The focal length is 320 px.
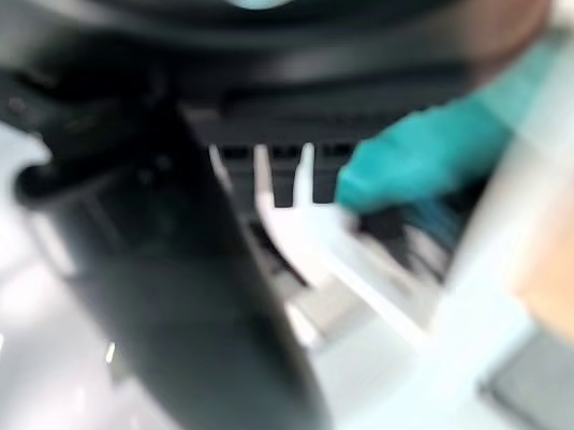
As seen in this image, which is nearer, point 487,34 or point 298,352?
point 487,34

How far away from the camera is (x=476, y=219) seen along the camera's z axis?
13.77 inches

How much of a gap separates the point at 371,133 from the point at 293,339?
0.194 feet

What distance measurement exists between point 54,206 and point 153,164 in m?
0.018

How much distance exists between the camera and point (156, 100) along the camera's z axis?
61 mm

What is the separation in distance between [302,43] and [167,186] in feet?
0.114

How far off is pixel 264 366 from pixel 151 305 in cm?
3.2

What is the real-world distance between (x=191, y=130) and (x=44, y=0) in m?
0.030

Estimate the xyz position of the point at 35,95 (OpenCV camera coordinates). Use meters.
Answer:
(-0.042, -0.020, 0.054)

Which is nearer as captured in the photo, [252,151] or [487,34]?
[487,34]

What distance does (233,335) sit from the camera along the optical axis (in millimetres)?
74

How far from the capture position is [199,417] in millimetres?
80

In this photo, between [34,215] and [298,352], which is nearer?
[34,215]

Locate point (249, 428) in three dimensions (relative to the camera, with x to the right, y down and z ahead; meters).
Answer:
(-0.010, 0.054, 0.083)

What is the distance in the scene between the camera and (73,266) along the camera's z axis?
59mm

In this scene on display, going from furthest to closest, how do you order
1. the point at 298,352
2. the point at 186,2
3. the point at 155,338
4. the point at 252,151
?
1. the point at 252,151
2. the point at 298,352
3. the point at 155,338
4. the point at 186,2

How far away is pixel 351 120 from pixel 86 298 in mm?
68

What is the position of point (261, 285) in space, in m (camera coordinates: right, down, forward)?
(-0.007, 0.018, 0.081)

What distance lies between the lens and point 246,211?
0.132 meters

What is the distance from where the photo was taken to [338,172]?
0.125m

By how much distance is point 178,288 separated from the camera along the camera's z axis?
2.61 inches

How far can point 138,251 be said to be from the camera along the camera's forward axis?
0.061 meters

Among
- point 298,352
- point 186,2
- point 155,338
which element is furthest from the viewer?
point 298,352
